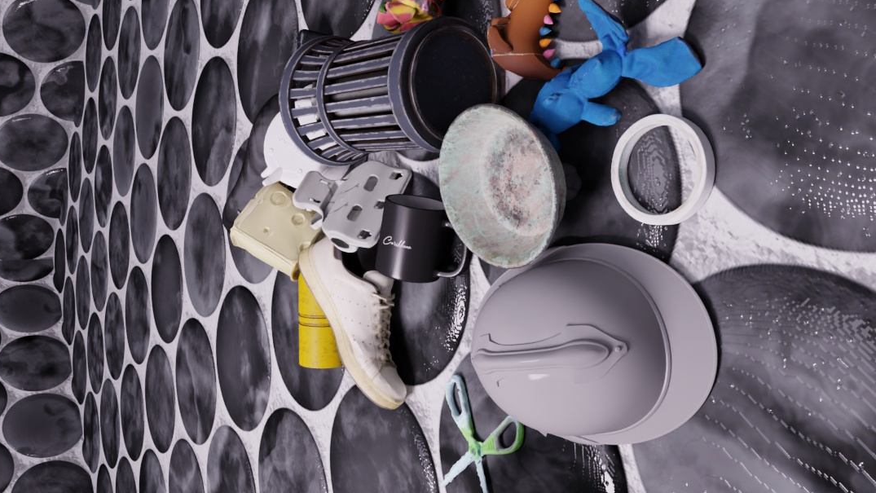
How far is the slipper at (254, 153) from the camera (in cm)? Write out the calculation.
Edge pixels: (266, 102), (231, 224)
Actual span across the view ≈ 21.1 cm
Span in the image = √((266 - 231)² + (224 - 102)²) = 127 px
Focal length ≈ 750 px
Depth = focal length × actual span / span in the image = 750 × 21.1 / 127 = 124.6 cm
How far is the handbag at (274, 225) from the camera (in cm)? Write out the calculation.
Edge pixels: (246, 204), (313, 243)
Actual span across the view ≈ 11.4 cm
Span in the image = √((313 - 246)² + (243 - 204)²) = 78 px
Depth = focal length × actual span / span in the image = 750 × 11.4 / 78 = 109.6 cm
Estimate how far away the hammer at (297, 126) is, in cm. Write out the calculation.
Edge pixels: (321, 35), (315, 219)
Actual span across the view ≈ 28.4 cm
Span in the image = √((321 - 315)² + (219 - 35)²) = 184 px
Depth = focal length × actual span / span in the image = 750 × 28.4 / 184 = 115.8 cm
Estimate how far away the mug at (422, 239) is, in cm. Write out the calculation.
Edge pixels: (375, 253), (471, 253)
Actual span across the view ≈ 11.1 cm
Span in the image = 471 - 375 = 96 px
Depth = focal length × actual span / span in the image = 750 × 11.1 / 96 = 86.7 cm
